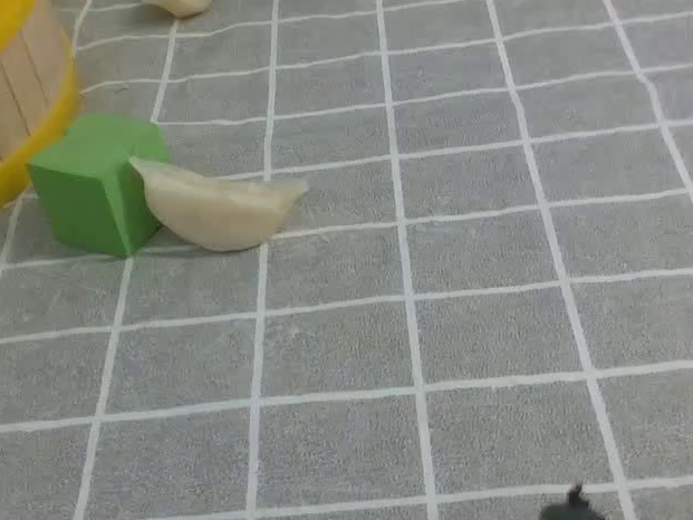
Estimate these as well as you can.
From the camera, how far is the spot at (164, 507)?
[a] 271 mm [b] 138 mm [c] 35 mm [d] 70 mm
[a] 271 mm
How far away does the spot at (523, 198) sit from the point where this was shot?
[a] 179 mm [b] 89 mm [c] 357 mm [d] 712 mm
[c] 357 mm
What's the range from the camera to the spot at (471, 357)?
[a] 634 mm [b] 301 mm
[b] 301 mm
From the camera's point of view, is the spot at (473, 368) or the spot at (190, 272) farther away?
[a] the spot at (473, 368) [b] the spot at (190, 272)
[b] the spot at (190, 272)
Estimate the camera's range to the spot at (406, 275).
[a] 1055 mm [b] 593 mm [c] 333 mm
[c] 333 mm
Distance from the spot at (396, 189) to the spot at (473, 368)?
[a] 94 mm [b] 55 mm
[a] 94 mm
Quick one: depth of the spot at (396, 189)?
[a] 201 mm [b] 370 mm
[b] 370 mm
